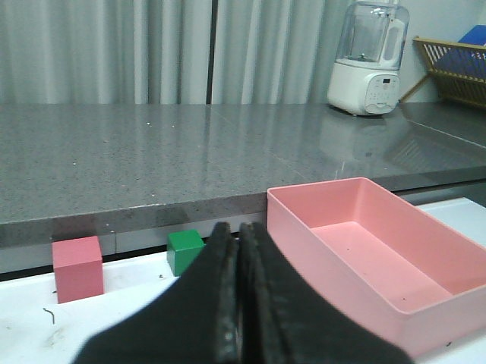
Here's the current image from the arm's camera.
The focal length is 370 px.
### How much does the pink-red cube seen at x=78, y=267 measure along its longest side in centimetres? A rough figure will do. Format: JSON
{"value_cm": 8}

### The green cube seen at x=186, y=249 — depth in centimetres? A rough figure will do. Format: JSON
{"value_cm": 57}

### Quick one: the pink-red cube seen at x=78, y=267 or the white blender seen at x=370, y=57, which is farther out from the camera? Format: JSON
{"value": "white blender"}

